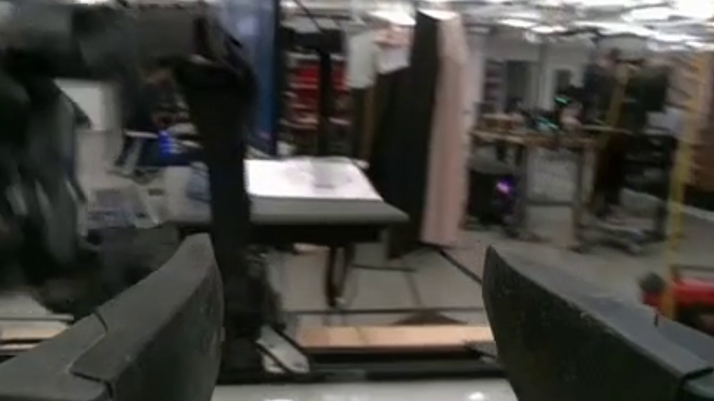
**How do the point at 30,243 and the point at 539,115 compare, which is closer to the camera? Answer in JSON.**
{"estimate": "point at 30,243"}

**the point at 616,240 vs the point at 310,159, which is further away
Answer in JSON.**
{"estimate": "point at 616,240"}

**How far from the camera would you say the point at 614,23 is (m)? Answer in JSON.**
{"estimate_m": 4.88}

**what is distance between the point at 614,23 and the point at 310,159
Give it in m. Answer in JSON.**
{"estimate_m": 4.35}

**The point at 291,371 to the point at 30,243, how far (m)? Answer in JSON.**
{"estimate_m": 0.49}

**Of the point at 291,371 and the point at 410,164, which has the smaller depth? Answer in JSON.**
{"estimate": "point at 291,371"}

